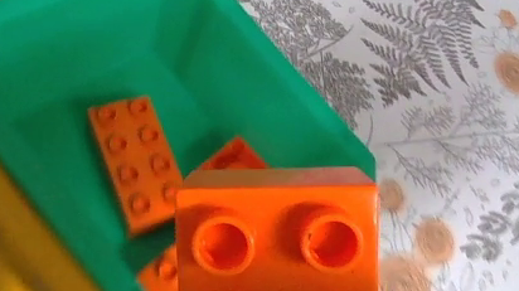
estimated depth of the flowered table cover near (507,129): 14.4 inches
the orange brick near (136,154) grasp width: 1.2 inches
the orange brick near (136,154) size along longest axis: 2.5 inches
more distant: the orange brick near (136,154) or the red-orange studded plastic brick near (277,243): The orange brick
